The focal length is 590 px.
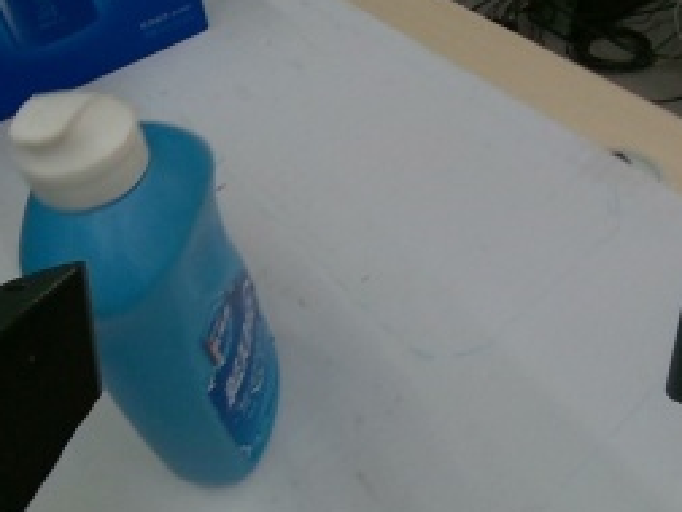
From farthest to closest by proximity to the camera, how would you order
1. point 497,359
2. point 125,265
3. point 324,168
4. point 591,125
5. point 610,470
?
point 591,125, point 324,168, point 497,359, point 610,470, point 125,265

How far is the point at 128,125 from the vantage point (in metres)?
0.17

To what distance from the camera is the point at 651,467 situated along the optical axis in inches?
10.69

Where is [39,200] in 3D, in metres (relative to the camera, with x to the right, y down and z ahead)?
(-0.091, -0.017, 0.173)

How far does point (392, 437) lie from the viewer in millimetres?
287

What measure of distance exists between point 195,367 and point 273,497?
101 millimetres

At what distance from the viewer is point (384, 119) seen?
0.43 m

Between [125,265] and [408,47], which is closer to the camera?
[125,265]

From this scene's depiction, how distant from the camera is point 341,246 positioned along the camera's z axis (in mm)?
361

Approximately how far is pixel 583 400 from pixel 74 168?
25.4 centimetres

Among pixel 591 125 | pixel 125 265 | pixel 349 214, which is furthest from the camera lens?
pixel 591 125

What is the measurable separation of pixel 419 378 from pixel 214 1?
0.43 metres

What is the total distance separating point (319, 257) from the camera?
0.36m

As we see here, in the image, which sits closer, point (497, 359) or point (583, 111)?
point (497, 359)

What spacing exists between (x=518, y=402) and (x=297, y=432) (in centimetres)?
11.1

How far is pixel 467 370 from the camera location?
1.004 ft

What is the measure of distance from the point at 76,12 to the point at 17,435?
45.5 cm

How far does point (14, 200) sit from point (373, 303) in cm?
26.5

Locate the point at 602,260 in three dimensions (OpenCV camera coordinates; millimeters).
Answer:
(152, 2, 343)

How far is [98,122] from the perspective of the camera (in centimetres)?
16.2

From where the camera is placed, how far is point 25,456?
0.239 feet

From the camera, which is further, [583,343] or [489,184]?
[489,184]

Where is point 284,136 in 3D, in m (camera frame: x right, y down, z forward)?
(-0.042, -0.088, 0.427)
